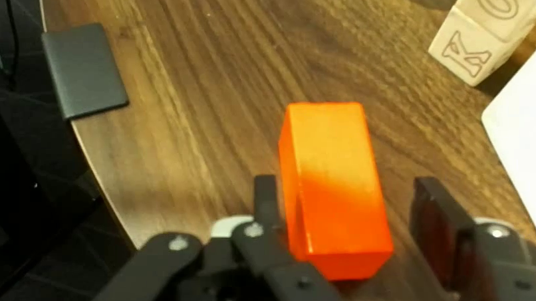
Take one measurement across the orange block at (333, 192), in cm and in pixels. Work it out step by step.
Physical size ~ 6.5 cm
Endpoints: (320, 102), (346, 280)
Size in pixels = sqrt((346 - 320)**2 + (280 - 102)**2) = 180 px
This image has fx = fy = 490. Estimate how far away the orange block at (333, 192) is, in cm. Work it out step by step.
Distance = focal length * physical size / size in pixels = 490 * 6.5 / 180 = 17.7 cm
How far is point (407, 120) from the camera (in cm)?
22.3
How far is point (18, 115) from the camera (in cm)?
137.1
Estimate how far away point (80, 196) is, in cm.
117.8
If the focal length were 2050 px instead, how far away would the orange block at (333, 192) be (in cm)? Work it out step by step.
Distance = focal length * physical size / size in pixels = 2050 * 6.5 / 180 = 74.0 cm
